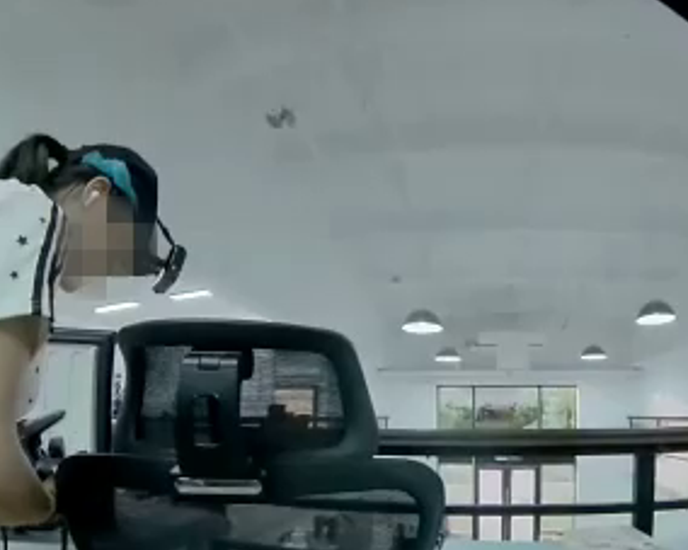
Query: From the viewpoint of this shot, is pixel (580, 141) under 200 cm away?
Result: no
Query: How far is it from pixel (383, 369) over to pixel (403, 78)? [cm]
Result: 500.9 cm
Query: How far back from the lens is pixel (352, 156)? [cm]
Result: 395.2 cm
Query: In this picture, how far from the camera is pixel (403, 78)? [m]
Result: 2.992 m
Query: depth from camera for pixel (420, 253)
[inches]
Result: 212.6 in
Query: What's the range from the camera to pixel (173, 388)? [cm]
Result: 38.8 cm
